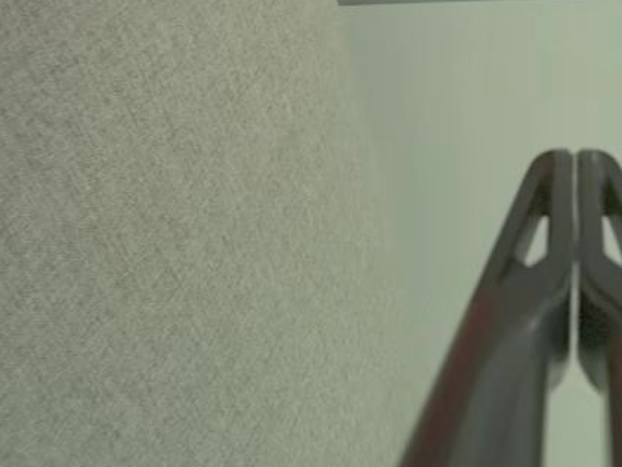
Prompt: Distance to point (429,117) exceeds distance to point (141,300) by how much, in centimeters? Just the number.
Response: 54.5

Prompt: Give me the depth of point (316,182). Give it in centimeters. Just the number.
Response: 35.3

Prompt: How far back from the lens is point (350,343), in centimeters? Just the number.
Response: 39.4

Prompt: how much deeper in the frame is point (523,102) than point (241,259)
Give it in centimeters. Just the number.
Response: 44.6

Prompt: Point (73,374) — depth, in centimeters? Just the number.
Response: 22.4

Prompt: Can you estimate how far point (316,182) is from point (241,259), in centimeters? Just the number.
Response: 7.2

Prompt: Point (523,102) to point (73,374), how far, in centimeters? Just the number.
Response: 61.1

